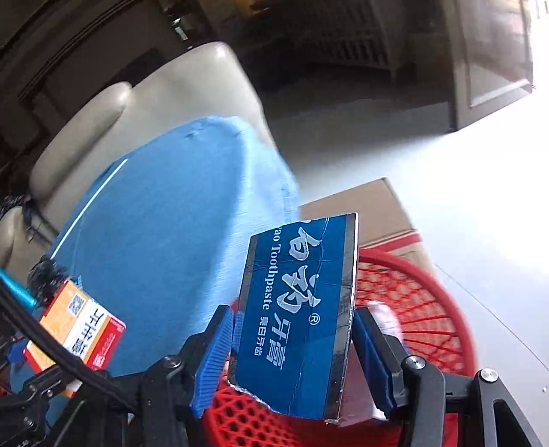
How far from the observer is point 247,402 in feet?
0.77

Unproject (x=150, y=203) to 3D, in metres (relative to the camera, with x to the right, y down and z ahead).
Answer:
(-0.209, -0.035, 0.411)

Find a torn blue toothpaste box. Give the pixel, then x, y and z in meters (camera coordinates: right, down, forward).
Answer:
(298, 315), at (0.010, 0.038, 0.103)

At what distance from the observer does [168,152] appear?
554 millimetres

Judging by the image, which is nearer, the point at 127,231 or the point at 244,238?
the point at 244,238

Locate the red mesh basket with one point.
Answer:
(435, 324)

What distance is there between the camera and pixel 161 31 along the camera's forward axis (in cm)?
335.1

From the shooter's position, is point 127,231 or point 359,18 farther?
point 359,18

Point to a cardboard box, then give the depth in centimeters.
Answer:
[371,213], 41.7 centimeters

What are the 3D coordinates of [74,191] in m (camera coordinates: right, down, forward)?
(-0.738, -0.129, 0.759)

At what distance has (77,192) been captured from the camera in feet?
2.52

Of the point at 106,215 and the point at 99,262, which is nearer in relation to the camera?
the point at 99,262

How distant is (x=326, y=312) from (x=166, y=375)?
0.06 m

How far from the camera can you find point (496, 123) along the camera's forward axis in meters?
0.96

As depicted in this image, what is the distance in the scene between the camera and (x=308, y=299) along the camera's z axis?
0.343 ft

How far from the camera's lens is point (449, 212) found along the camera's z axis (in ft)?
2.69

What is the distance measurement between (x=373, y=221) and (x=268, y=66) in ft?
8.22

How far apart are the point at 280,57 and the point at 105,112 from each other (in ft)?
7.11

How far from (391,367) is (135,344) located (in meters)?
0.25

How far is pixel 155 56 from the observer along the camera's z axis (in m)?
3.52
